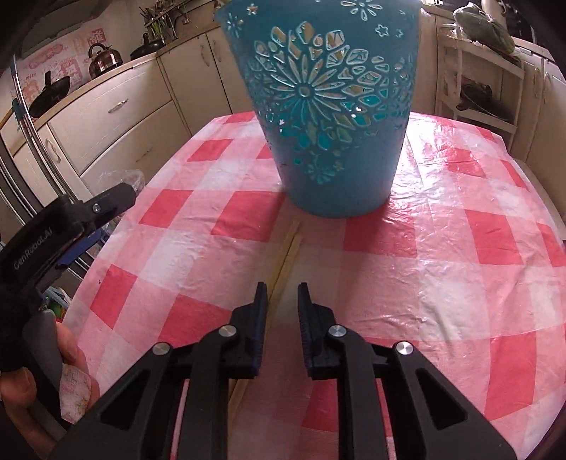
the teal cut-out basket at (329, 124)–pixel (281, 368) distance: 13.6 cm
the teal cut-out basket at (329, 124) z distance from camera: 10.5 cm
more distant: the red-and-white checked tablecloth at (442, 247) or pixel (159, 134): Pixel (159, 134)
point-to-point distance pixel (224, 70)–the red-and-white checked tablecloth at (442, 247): 124.0 cm
